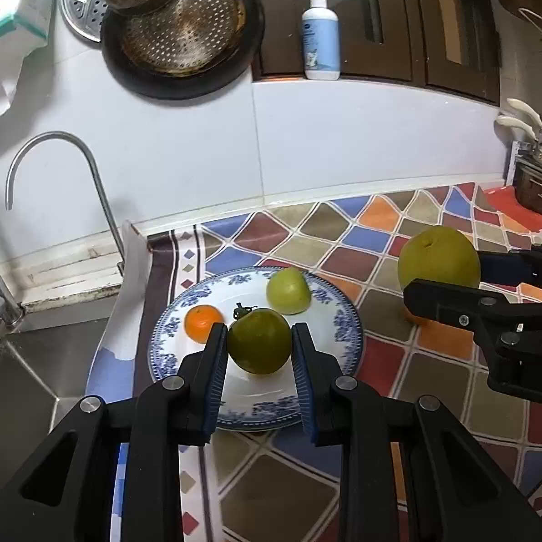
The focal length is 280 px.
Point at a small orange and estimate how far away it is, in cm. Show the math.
Position in the image: (200, 319)
Opposite edges: (189, 336), (213, 306)
Size in the image = √((213 − 189)² + (336 − 306)²) = 38 px
Real size ≈ 4.0 cm
Distance from the camera = focal length × real size ÷ size in the image = 280 × 4.0 ÷ 38 = 29.5 cm
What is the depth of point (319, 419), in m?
0.068
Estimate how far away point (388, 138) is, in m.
0.447
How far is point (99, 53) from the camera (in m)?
0.272
